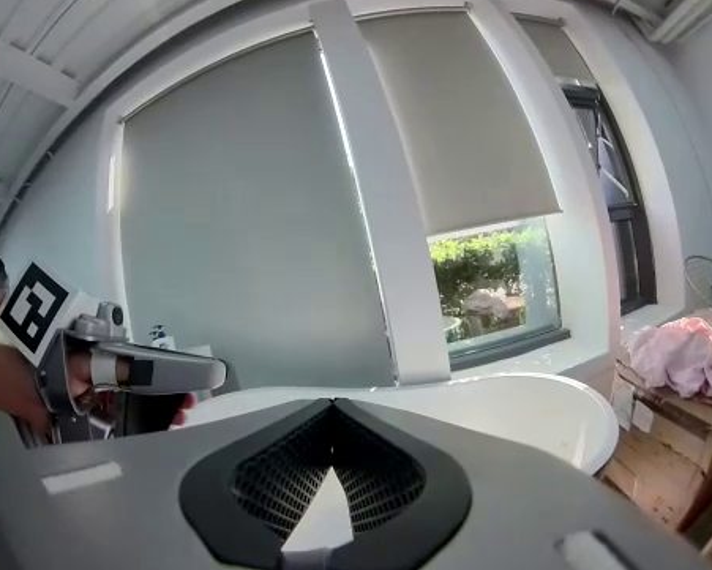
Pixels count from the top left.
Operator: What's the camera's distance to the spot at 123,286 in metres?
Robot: I'd estimate 1.131 metres.
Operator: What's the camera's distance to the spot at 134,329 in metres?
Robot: I'd estimate 1.136 metres.
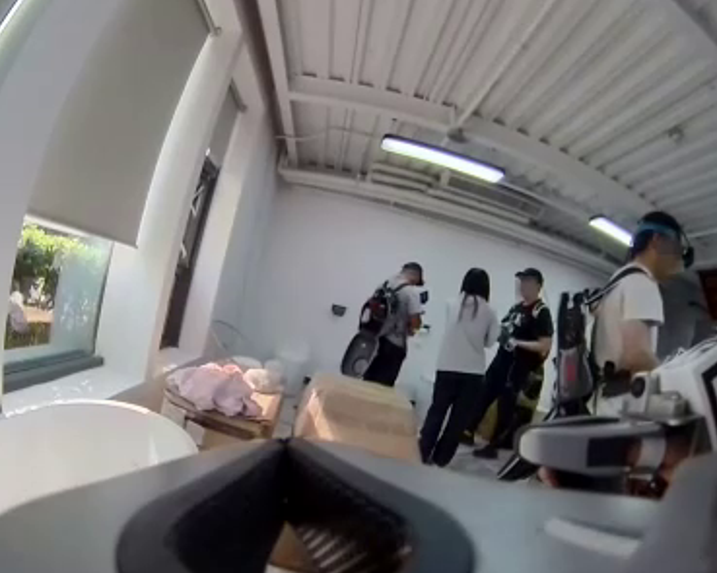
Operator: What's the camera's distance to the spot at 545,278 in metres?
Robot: I'd estimate 4.046 metres.
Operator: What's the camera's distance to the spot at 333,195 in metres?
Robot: I'd estimate 3.677 metres.
